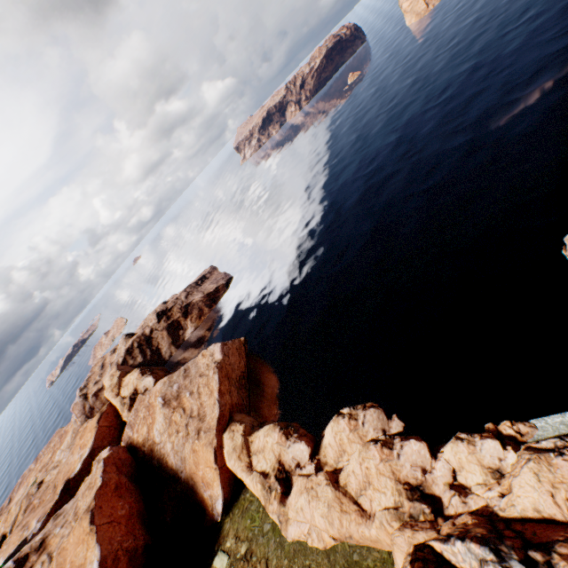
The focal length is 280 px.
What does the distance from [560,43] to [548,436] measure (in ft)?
196

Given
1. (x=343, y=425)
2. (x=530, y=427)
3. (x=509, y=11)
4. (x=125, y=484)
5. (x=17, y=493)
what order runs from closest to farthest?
(x=530, y=427) < (x=343, y=425) < (x=125, y=484) < (x=509, y=11) < (x=17, y=493)

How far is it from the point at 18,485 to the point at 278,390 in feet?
271

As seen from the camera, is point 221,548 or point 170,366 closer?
point 221,548

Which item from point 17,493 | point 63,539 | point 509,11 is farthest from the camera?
point 17,493

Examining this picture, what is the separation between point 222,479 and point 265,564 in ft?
32.7

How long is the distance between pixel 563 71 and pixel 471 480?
55.6 meters

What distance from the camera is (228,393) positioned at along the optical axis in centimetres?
4044

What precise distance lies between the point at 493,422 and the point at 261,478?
21973 mm

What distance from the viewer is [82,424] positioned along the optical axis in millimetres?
73312

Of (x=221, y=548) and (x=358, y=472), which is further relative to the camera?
(x=221, y=548)

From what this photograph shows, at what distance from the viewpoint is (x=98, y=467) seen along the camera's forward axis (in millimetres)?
43031

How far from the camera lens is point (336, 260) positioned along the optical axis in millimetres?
50812

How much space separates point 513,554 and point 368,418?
50.1 ft

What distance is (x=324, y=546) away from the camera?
2350cm

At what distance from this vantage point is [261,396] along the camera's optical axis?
4306 cm

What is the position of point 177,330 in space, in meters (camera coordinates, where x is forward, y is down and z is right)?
(76.06, 12.48, -28.40)

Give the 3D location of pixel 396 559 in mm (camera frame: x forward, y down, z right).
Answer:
(18438, 17890, 7289)

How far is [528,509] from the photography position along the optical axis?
1597 centimetres

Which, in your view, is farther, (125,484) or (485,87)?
(485,87)

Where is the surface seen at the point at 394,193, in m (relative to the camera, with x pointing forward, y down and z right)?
(51.09, -16.37, 19.88)

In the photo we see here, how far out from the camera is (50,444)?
7888 cm

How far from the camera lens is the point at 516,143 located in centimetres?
3856
